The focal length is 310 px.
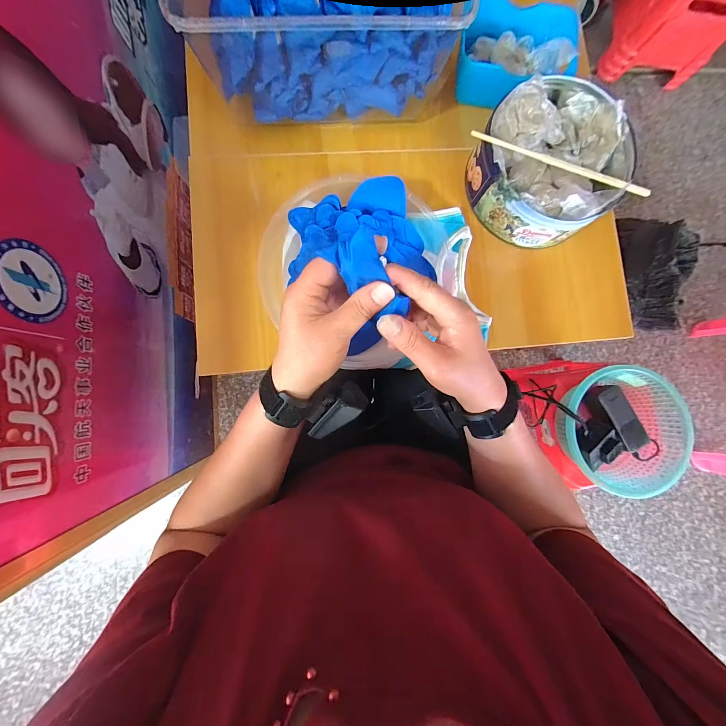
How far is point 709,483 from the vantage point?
0.898 meters

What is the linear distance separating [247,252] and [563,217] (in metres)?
0.402

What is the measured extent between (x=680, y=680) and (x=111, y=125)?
0.847 metres

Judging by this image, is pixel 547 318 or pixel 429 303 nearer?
pixel 429 303

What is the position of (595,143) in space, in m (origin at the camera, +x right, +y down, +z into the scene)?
(0.311, -0.293, 0.414)

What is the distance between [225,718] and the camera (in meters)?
0.156

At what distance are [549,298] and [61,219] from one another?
64.9 centimetres

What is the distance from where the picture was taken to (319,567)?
0.717ft

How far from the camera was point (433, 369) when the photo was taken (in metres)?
0.255

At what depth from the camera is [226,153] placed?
16.38 inches

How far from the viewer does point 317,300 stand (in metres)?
0.248

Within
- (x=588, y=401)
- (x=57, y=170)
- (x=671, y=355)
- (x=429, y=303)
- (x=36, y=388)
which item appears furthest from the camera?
(x=671, y=355)

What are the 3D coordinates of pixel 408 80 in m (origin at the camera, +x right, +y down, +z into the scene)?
(0.055, -0.338, 0.372)

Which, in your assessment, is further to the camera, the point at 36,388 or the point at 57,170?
the point at 57,170

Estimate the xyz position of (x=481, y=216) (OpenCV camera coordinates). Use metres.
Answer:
(0.164, -0.202, 0.428)

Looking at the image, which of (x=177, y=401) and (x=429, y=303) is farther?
(x=177, y=401)

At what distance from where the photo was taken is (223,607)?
0.200 m

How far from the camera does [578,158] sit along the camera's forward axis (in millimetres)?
422

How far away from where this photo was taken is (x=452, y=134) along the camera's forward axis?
45.3 centimetres

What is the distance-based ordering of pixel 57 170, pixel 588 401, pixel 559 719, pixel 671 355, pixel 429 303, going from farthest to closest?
pixel 671 355 → pixel 588 401 → pixel 57 170 → pixel 429 303 → pixel 559 719

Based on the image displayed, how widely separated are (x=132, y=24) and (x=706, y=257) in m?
1.531

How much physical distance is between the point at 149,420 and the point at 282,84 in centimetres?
54.2

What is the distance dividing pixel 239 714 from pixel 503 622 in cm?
15.2
